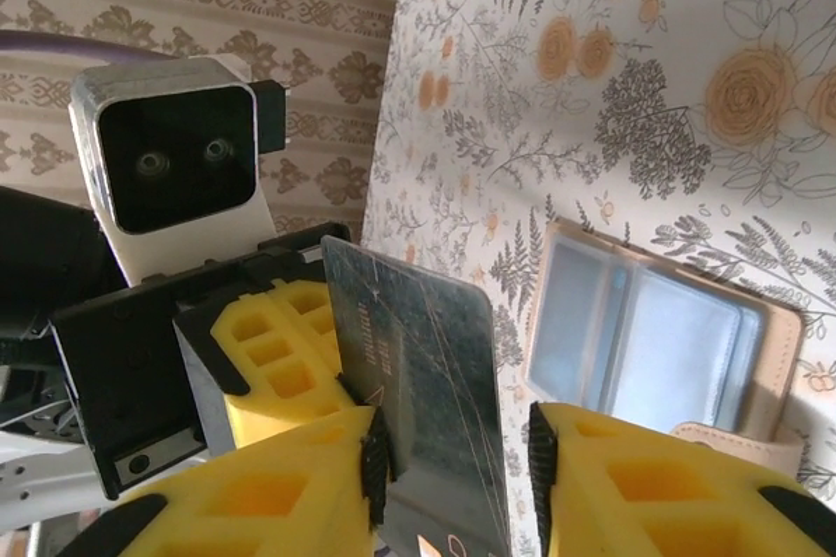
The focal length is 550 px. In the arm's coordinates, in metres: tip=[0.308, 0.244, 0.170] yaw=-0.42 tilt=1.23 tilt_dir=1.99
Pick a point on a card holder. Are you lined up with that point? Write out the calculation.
Card holder: pixel (661, 347)
Spot straight below the gripper: (474, 427)
Gap right in the picture ≈ -0.096 m (measured parallel to the ground, though from here the point appears right of the landing spot)
Gap up in the picture ≈ 0.015 m
Picture right, in the arm's axes = (cos(yaw), sin(yaw)) = (cos(-0.42), sin(-0.42)) = (0.913, -0.408)
Picture up, in the arm's axes = (-sin(yaw), cos(yaw)) = (0.408, 0.913)
Move = gap right × picture right + gap up × picture up = -0.096 × (0.913, -0.408) + 0.015 × (0.408, 0.913) = (-0.082, 0.053) m
Goal = tip + move = (0.308, 0.244) + (-0.082, 0.053) = (0.226, 0.297) m
Distance to move = √((-0.082)² + 0.053²) = 0.098 m
Lined up (within 0.02 m)? 0.098 ≥ 0.02, so no
